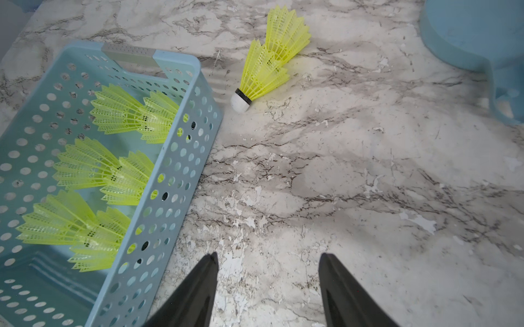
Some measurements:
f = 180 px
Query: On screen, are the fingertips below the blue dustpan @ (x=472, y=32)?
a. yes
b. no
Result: a.
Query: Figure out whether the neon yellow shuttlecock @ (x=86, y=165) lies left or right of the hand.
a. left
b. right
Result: a.
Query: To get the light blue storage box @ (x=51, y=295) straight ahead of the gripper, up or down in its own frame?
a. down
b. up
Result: a.
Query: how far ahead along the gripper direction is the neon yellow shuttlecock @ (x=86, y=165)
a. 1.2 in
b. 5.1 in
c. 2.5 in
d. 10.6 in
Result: b.
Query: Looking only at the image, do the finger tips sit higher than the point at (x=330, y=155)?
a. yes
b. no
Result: b.
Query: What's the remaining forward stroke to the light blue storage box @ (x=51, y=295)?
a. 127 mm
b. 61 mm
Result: b.
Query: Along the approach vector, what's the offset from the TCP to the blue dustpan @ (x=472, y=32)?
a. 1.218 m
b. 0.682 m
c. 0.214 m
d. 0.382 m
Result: c.
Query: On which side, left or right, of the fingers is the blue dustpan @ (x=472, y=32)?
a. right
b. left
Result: a.
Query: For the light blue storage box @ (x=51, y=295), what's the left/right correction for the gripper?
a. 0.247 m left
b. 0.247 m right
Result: a.
